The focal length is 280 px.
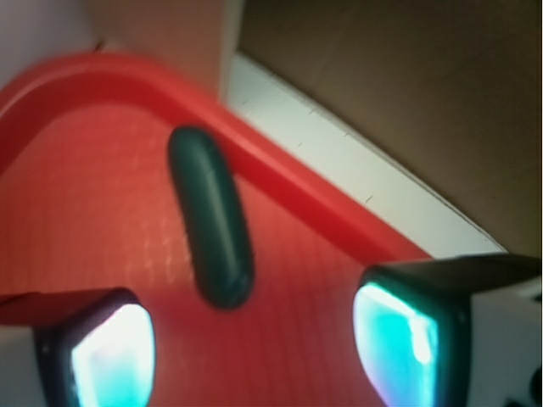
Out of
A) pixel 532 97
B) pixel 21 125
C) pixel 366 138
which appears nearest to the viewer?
pixel 532 97

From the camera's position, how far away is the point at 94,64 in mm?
119

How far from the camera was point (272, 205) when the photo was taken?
132 mm

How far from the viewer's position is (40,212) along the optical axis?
11.6 centimetres

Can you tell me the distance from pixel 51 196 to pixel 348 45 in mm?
146

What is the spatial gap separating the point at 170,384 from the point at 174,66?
13.4 cm

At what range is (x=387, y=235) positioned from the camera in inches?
4.70

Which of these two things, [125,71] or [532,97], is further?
[125,71]

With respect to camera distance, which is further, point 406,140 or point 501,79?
point 406,140

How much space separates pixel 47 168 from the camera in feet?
0.39

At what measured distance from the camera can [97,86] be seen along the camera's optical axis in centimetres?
12.4

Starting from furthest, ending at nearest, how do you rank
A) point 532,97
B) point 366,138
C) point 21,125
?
point 366,138
point 21,125
point 532,97

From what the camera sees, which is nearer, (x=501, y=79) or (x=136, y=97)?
(x=501, y=79)

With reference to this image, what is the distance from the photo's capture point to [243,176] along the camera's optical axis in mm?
131

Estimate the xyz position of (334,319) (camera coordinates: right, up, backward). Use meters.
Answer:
(0.035, -0.051, -0.125)

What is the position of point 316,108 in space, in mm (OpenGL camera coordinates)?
(32, 55, -155)

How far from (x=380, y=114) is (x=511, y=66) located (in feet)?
0.19

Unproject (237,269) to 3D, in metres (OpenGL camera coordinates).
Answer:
(-0.007, -0.023, -0.104)

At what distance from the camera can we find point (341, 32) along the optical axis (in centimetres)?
11.5

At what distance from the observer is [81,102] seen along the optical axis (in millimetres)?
127

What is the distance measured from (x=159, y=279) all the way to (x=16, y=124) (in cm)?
9.3

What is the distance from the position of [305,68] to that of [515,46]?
8.8 cm
